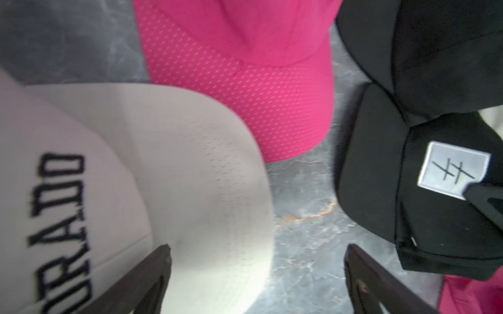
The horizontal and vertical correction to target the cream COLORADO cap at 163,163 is 5.5 cm left and 3.5 cm up.
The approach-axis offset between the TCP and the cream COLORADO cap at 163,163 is 3.2 cm.
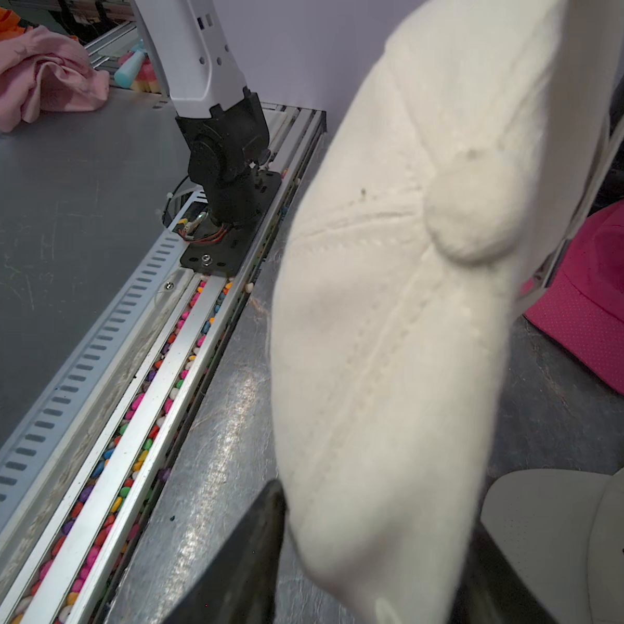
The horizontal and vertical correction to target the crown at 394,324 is 0.6 cm right and 5.7 cm up.
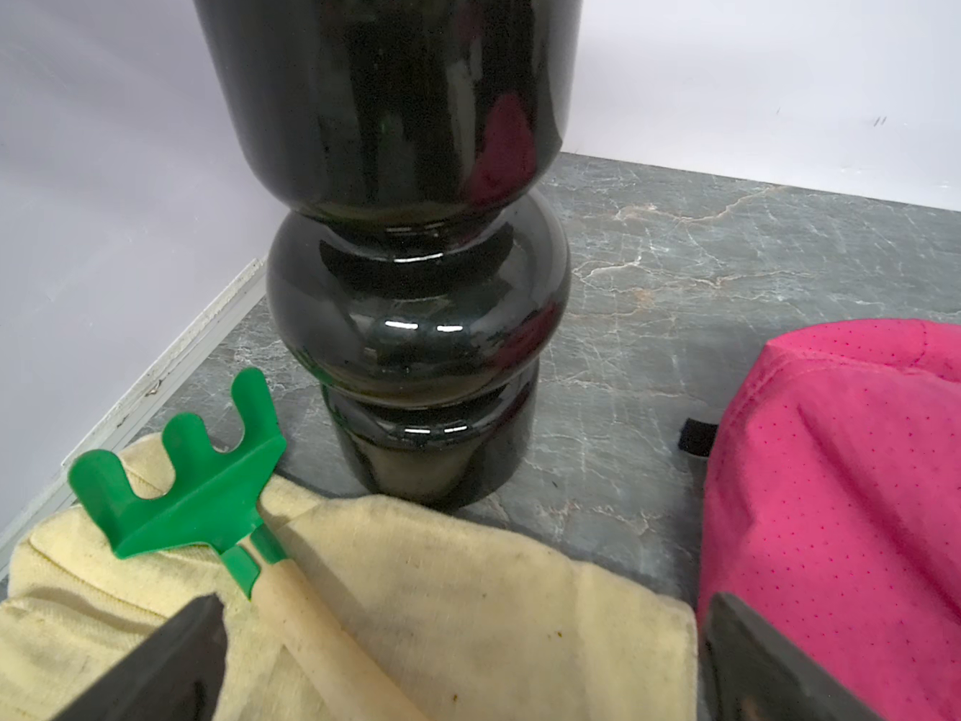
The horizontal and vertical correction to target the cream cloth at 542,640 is 3.1 cm right and 7.2 cm down.
